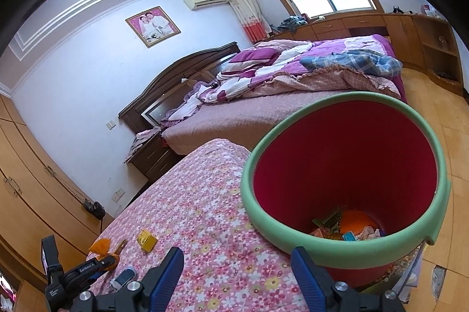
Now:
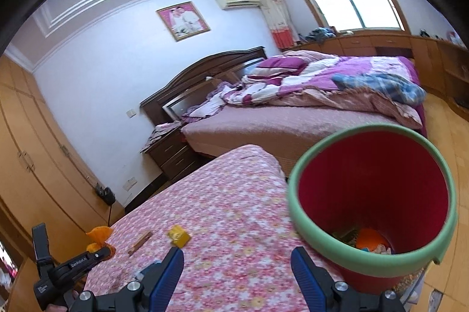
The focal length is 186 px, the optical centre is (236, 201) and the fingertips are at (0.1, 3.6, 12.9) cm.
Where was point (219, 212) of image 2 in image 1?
[182, 212]
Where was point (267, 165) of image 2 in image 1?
[231, 157]
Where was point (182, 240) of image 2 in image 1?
[149, 244]
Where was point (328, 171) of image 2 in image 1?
[294, 152]
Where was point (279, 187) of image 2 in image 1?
[239, 177]
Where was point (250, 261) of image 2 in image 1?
[207, 260]
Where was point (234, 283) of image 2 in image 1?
[192, 284]
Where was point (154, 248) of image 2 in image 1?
[128, 255]
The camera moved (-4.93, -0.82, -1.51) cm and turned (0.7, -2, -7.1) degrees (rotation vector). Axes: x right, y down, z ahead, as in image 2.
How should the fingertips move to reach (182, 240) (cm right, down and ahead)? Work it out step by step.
In image 1: (149, 244)
Lens distortion: too large to triangulate
Depth by eye: about 28.1 cm
Right of the camera: about -8.5 cm
Down from the camera: about 6.2 cm
From the fingertips = (right, down, depth) - fingertips = (-8.5, 6.2, 28.1) - (0.1, 3.6, 12.9) = (-8.6, 2.6, 15.2) cm
If I closed now, would that point be between the fingertips? no
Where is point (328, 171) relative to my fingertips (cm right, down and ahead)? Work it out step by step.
In image 1: (294, 152)
Lens distortion: too large to triangulate
Depth by eye: about 28.5 cm
Right of the camera: about 15.6 cm
Down from the camera: about -5.2 cm
From the fingertips = (right, down, depth) - fingertips = (15.6, -5.2, 28.5) - (0.1, 3.6, 12.9) = (15.5, -8.8, 15.6) cm
If I closed now, would that point be between the fingertips? no
